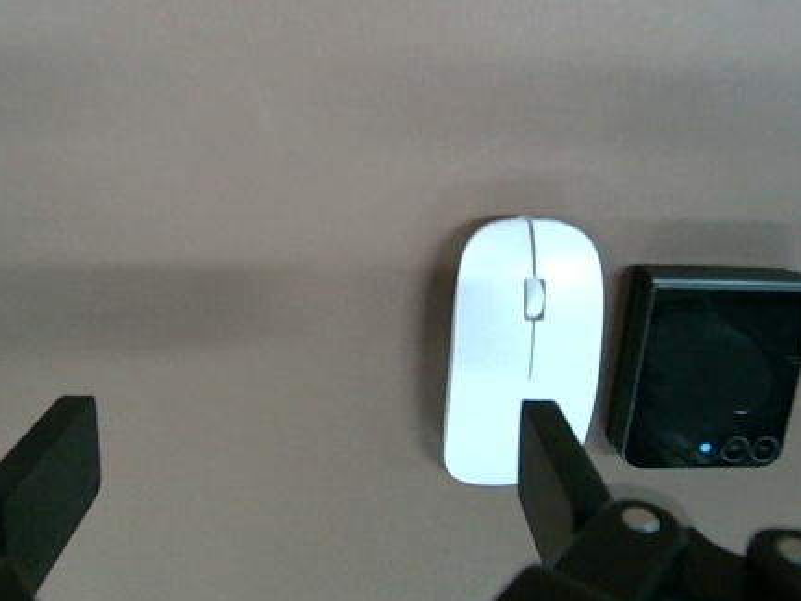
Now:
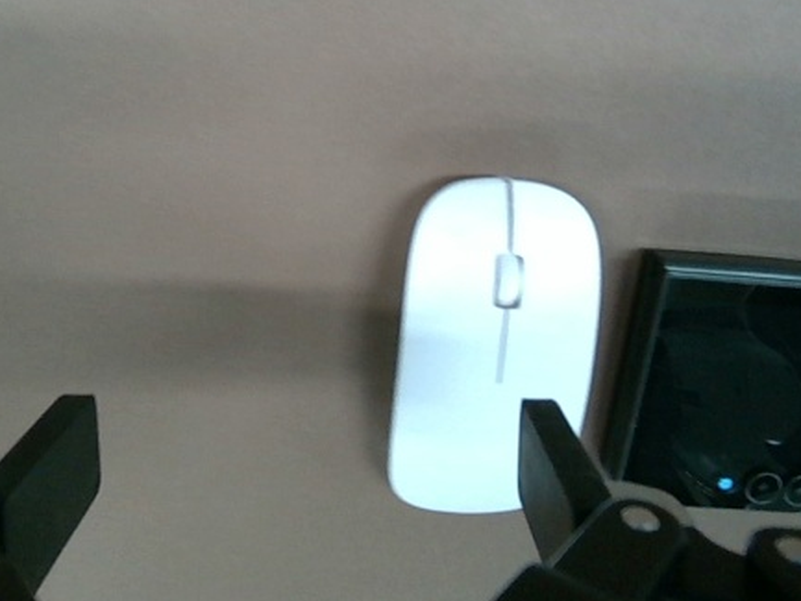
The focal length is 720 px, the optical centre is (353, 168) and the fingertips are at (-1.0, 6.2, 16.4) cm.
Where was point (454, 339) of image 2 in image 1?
[494, 346]
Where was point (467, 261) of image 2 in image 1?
[500, 284]
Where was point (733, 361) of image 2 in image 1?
[710, 349]
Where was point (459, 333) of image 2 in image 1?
[498, 341]
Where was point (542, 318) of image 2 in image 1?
[561, 328]
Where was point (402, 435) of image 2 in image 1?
[453, 425]
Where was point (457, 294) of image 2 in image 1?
[495, 310]
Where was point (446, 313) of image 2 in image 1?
[487, 325]
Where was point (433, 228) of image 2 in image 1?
[474, 259]
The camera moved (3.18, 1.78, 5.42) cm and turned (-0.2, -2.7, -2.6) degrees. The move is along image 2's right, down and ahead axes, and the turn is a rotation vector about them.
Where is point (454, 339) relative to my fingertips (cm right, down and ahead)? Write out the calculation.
Match in image 1: (494, 346)
Lens distortion: small
With the camera's turn undone = (494, 346) rotated by (0.2, 2.7, 2.6) degrees = (521, 352)
Disparity in x = 521 - 454 = 67 px
Pixels from centre = 521 - 353 = 168 px
Depth = (focal length × move right - pixels from centre × move ahead) / disparity = (720 × 3.18 - 168 × 5.42) / 67 = (2289.6 - 910.56) / 67 = 1379.04 / 67 = 20.6 cm
Right of the camera = (x - centre x) × depth / focal length = (454 - 353) × 20.6 / 720 = 2.9 cm
Down from the camera = (y - centre y) × depth / focal length = (339 - 168) × 20.6 / 720 = 4.9 cm
From the fingertips = (right, down, depth) - fingertips = (2.9, 4.9, 20.6) - (-1.0, 6.2, 16.4) = (3.9, -1.3, 4.2) cm
Between the fingers? no
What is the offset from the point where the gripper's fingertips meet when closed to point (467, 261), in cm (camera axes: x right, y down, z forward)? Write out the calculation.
Match in image 1: (500, 284)
Lens distortion: small
With the camera's turn undone = (500, 284) rotated by (0.2, 2.7, 2.6) degrees = (530, 290)
Disparity in x = 530 - 467 = 63 px
Pixels from centre = 530 - 353 = 177 px
Depth = (focal length × move right - pixels from centre × move ahead) / disparity = (720 × 3.18 - 177 × 5.42) / 63 = (2289.6 - 959.34) / 63 = 1330.26 / 63 = 21.1 cm
Right of the camera = (x - centre x) × depth / focal length = (467 - 353) × 21.1 / 720 = 3.3 cm
Down from the camera = (y - centre y) × depth / focal length = (261 - 168) × 21.1 / 720 = 2.7 cm
From the fingertips = (right, down, depth) - fingertips = (3.3, 2.7, 21.1) - (-1.0, 6.2, 16.4) = (4.3, -3.5, 4.7) cm
Between the fingers? no
